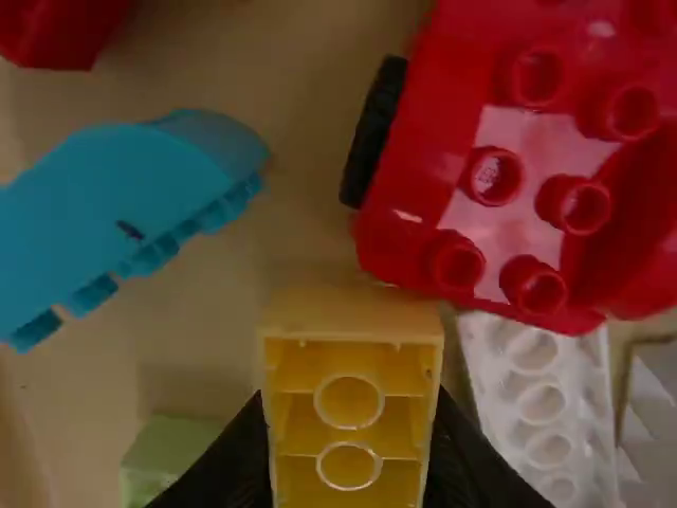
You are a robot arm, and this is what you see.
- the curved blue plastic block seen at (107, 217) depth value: 6.8 cm.
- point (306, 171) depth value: 9.3 cm.
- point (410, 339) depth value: 7.1 cm.
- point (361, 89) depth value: 8.6 cm.
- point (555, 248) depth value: 7.7 cm.
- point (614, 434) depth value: 10.6 cm.
